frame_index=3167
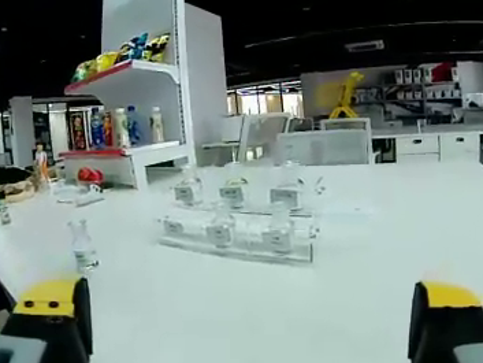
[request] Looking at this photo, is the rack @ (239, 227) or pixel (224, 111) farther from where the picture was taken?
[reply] pixel (224, 111)
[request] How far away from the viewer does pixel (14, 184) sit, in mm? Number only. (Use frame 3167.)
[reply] 1053
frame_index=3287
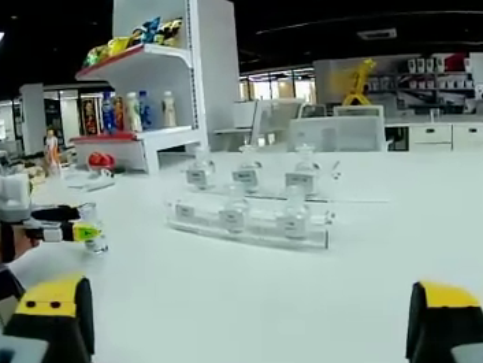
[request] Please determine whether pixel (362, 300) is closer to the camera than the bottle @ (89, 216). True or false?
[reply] true
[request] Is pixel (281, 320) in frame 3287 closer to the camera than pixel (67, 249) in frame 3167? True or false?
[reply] true
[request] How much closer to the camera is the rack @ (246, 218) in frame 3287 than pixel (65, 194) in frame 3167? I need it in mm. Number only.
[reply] 559
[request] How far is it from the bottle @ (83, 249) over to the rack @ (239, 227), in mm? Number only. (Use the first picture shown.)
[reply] 296
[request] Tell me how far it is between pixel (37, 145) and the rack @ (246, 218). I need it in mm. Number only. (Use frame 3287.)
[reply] 7967
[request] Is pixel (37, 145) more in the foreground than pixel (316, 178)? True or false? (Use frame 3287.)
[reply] false
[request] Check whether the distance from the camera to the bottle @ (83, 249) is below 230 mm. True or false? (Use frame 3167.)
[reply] false
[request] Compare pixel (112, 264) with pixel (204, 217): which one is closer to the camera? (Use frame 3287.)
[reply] pixel (112, 264)
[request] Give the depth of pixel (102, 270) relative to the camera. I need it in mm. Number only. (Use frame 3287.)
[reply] 429
